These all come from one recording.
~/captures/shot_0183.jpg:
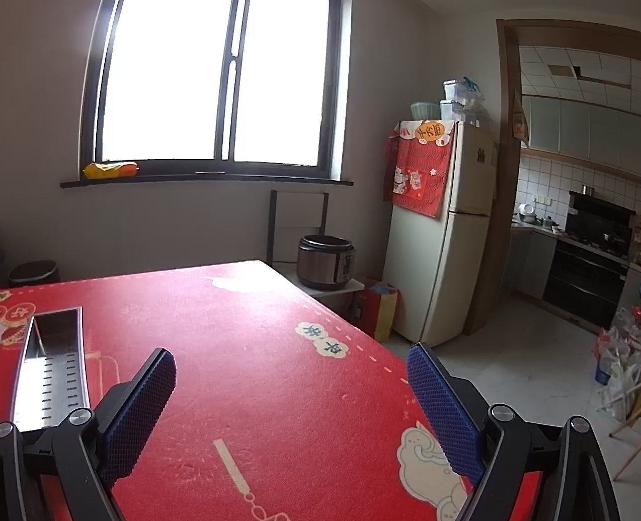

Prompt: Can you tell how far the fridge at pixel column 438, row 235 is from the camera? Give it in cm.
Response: Approx. 165 cm.

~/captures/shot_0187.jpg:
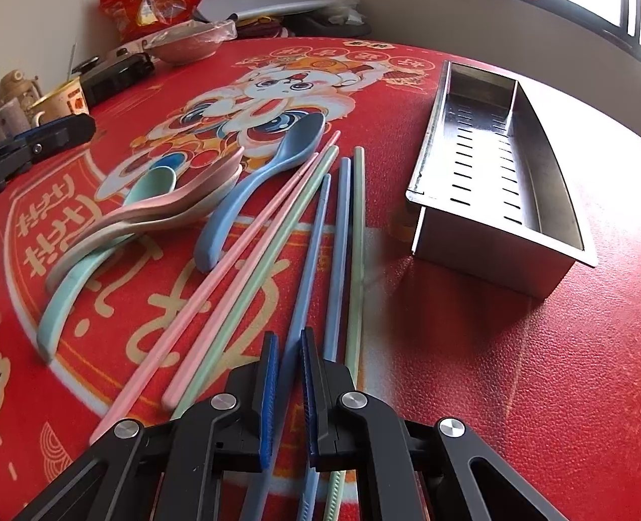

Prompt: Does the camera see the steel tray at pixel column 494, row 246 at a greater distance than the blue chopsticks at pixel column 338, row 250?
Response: No.

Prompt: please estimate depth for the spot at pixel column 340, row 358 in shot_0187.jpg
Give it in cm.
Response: Approx. 12 cm.

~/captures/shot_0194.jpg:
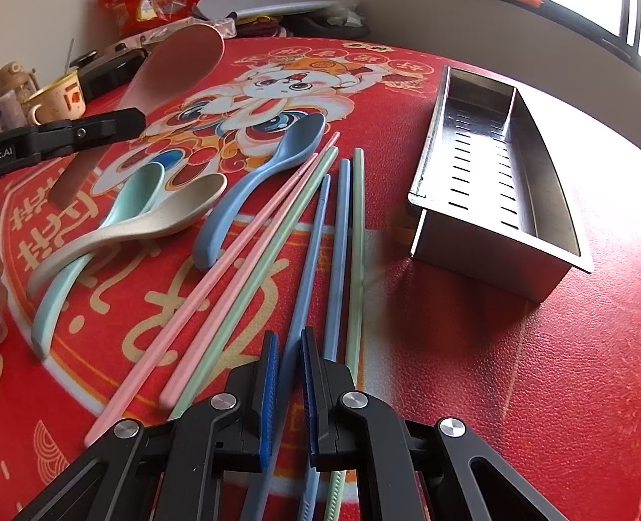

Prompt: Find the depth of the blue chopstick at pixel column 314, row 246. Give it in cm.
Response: Approx. 16 cm.

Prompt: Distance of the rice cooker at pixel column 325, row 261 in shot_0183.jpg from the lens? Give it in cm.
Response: Approx. 141 cm.

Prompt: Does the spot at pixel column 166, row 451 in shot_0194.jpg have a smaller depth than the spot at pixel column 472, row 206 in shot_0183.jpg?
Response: Yes.

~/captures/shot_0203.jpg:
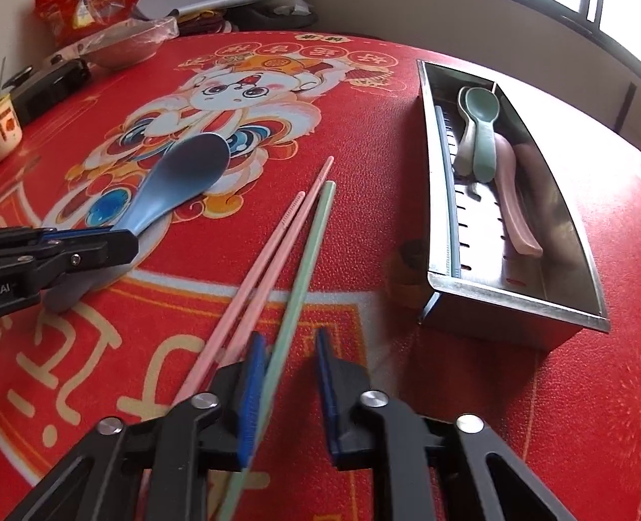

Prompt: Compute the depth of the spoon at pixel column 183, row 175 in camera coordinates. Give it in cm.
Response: Approx. 17 cm.

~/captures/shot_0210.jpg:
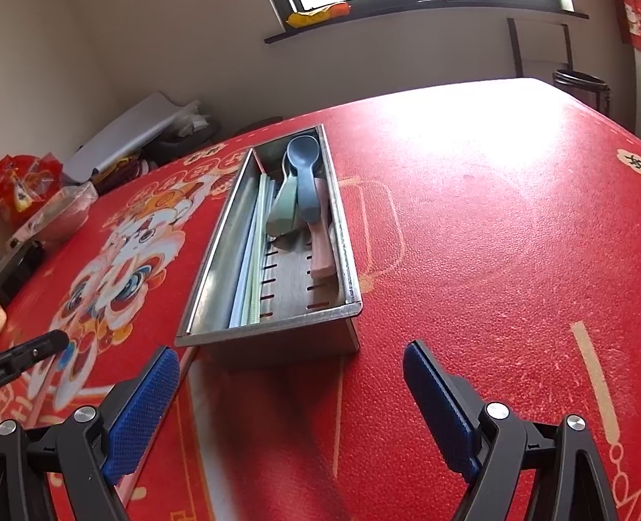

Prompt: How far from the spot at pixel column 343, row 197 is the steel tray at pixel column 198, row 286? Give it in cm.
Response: Approx. 16 cm.

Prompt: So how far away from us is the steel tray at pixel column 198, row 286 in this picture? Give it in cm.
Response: Approx. 17 cm.

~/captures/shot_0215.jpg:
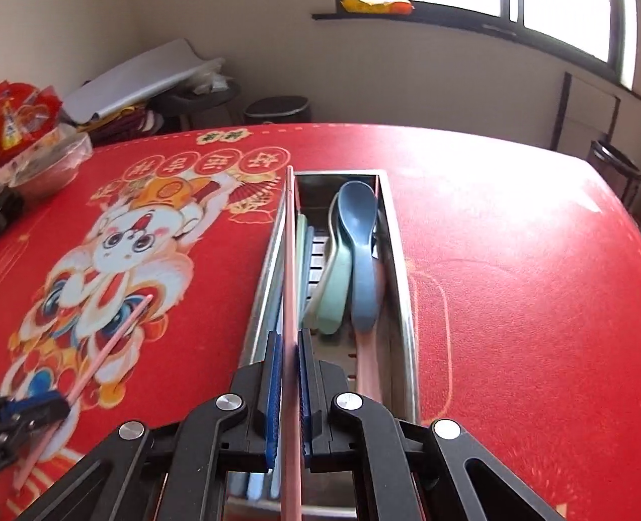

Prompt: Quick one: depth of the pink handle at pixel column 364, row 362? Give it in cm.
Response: Approx. 19 cm.

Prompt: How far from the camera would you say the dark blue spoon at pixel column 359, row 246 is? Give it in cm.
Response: Approx. 24 cm.

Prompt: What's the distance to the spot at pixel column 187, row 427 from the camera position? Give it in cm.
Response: Approx. 6 cm.

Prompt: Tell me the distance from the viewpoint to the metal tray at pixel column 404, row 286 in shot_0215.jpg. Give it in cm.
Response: Approx. 19 cm.

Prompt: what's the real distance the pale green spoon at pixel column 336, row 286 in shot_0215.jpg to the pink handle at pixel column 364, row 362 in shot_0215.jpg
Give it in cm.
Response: Approx. 6 cm.

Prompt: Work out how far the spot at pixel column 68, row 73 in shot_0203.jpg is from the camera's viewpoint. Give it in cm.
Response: Approx. 36 cm.

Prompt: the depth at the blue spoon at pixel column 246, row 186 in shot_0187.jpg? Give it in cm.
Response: Approx. 17 cm.

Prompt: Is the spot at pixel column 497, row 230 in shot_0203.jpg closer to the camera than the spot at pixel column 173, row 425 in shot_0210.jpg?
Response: No.

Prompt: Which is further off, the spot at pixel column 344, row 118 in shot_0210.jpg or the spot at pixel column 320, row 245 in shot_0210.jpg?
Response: The spot at pixel column 344, row 118 in shot_0210.jpg.

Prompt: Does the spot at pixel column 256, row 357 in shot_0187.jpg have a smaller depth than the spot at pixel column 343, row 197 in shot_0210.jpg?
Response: Yes.

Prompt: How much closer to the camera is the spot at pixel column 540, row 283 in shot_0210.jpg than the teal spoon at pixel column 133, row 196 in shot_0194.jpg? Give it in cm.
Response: 3 cm.

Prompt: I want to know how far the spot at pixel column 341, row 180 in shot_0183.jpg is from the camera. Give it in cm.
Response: Approx. 183 cm.

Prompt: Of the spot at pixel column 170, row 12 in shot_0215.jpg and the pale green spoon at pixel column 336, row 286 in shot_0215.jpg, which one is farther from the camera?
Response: The spot at pixel column 170, row 12 in shot_0215.jpg.

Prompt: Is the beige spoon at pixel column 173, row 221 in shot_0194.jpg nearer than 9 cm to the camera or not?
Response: No.

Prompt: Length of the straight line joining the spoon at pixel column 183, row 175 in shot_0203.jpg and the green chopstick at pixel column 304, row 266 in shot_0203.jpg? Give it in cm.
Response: Approx. 10 cm.

